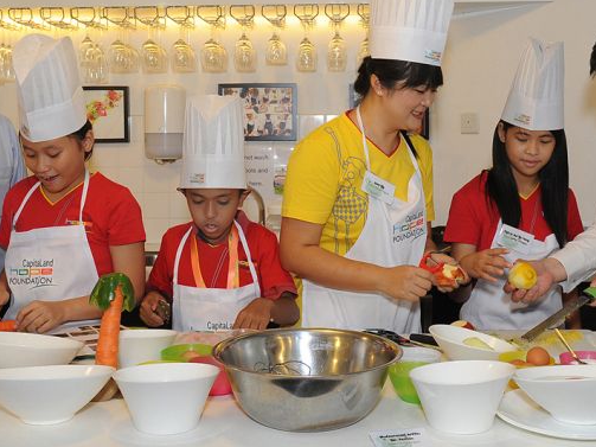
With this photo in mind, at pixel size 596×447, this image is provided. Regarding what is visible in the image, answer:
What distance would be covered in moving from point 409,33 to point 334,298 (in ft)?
2.65

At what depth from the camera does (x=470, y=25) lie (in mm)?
4173

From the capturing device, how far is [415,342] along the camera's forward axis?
2.10 metres

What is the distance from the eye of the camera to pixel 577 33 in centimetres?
401

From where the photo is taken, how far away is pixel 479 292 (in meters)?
2.82

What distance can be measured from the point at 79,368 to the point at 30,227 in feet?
3.27

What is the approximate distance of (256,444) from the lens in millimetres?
1506

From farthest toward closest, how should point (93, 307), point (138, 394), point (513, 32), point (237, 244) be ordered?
1. point (513, 32)
2. point (237, 244)
3. point (93, 307)
4. point (138, 394)

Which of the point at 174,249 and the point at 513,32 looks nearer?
the point at 174,249

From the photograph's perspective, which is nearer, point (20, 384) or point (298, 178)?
point (20, 384)

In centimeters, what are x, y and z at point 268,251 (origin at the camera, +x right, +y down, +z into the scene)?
(-9, 9, 269)

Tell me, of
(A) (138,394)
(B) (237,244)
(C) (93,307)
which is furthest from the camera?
(B) (237,244)

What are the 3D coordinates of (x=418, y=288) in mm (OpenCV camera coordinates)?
(305, 165, 2138)

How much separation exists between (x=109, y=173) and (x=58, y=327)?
218 centimetres

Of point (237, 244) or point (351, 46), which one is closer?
point (237, 244)

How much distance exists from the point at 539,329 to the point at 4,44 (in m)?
3.31

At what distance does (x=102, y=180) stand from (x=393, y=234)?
0.88 metres

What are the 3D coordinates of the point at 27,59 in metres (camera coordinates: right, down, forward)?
(-0.76, -0.46, 2.37)

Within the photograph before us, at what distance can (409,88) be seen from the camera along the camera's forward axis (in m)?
2.27

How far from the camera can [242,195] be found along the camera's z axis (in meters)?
2.70

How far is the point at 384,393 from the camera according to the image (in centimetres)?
180

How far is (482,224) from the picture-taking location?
9.23 ft

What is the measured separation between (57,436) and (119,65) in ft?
9.77
